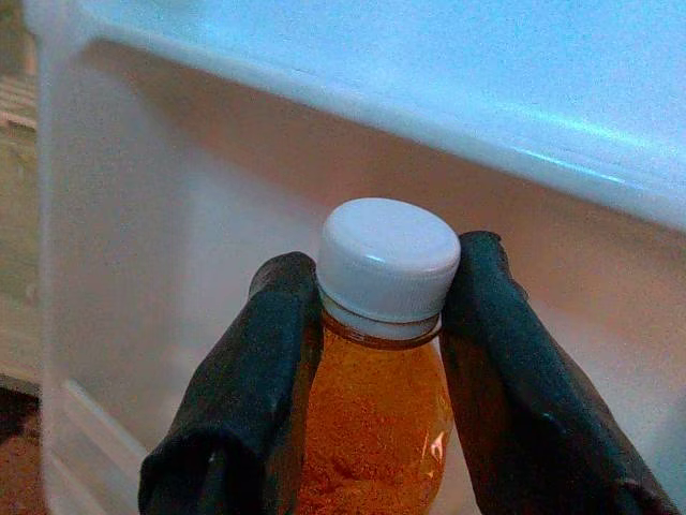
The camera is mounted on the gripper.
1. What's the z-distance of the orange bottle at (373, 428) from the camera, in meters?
approximately 0.098 meters
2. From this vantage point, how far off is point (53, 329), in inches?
approximately 9.6 inches
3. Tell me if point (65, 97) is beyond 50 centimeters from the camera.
no
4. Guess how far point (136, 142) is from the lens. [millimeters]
approximately 224 millimeters
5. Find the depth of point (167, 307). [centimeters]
approximately 28.2 centimeters
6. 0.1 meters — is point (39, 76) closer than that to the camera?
no
